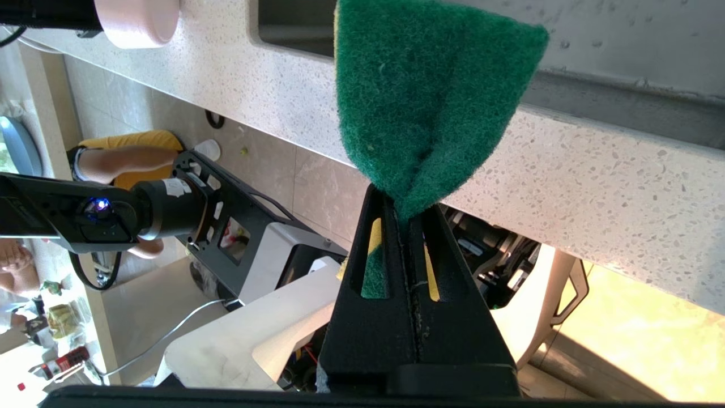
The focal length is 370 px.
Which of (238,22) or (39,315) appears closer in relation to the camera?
(238,22)

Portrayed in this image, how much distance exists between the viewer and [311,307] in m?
0.367

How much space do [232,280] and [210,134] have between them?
164.1cm

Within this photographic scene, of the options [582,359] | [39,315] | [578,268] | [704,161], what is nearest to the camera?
[704,161]

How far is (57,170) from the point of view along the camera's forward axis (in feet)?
3.309

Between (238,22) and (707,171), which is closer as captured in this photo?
(707,171)

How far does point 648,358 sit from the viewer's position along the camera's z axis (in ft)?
3.497

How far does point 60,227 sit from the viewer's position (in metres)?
0.403

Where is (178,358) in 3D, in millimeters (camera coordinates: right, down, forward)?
(-130, 108, 257)

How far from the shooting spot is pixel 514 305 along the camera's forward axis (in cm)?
100.4

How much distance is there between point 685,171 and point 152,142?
231.9cm

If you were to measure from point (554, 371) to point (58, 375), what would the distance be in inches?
72.04

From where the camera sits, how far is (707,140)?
0.248m

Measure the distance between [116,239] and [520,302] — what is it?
3.078 ft

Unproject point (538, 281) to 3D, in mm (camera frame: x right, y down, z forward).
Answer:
(458, 198, 944)

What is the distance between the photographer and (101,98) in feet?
8.779

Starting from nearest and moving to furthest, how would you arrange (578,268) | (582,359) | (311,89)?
(311,89)
(578,268)
(582,359)

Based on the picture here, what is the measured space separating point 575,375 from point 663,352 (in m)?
0.267

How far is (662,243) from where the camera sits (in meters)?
0.257

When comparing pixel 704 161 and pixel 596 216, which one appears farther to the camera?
pixel 596 216

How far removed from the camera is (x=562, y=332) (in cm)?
119.3

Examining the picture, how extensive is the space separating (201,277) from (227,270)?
5.214ft

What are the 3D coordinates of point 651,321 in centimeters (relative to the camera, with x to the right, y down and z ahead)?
(83.5, 33.4, 104.2)
